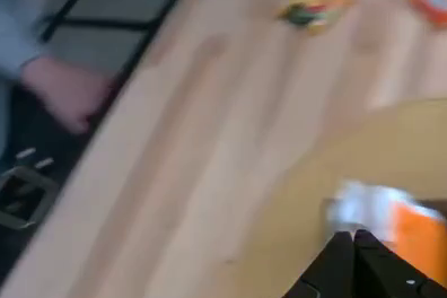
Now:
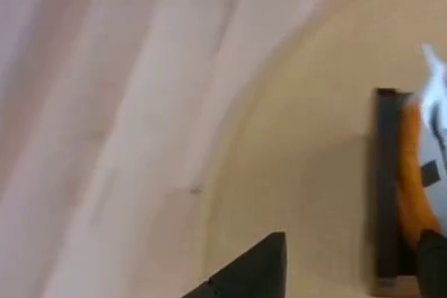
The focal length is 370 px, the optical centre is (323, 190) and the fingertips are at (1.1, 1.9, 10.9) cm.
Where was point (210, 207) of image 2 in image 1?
[238, 272]
